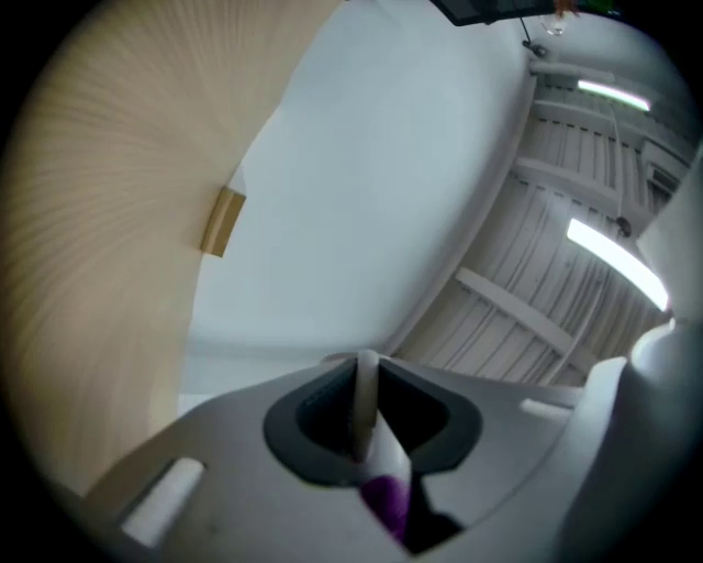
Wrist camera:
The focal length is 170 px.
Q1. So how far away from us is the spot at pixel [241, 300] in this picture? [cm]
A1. About 72.3 centimetres.

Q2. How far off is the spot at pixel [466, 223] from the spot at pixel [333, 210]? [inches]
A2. About 55.9 inches, straight-line.

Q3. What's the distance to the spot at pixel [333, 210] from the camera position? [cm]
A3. It's about 76.8 centimetres away.

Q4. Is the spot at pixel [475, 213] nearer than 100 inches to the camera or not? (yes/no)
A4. yes

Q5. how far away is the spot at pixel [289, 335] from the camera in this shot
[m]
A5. 1.005 metres or so.

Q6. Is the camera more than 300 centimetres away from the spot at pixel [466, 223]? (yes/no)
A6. no

